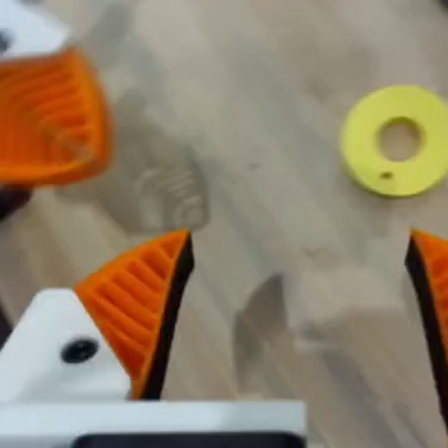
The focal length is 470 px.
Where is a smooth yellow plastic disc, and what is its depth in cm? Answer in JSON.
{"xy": [386, 176], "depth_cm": 36.5}
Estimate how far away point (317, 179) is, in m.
0.382
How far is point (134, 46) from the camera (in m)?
0.413
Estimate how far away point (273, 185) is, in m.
0.385
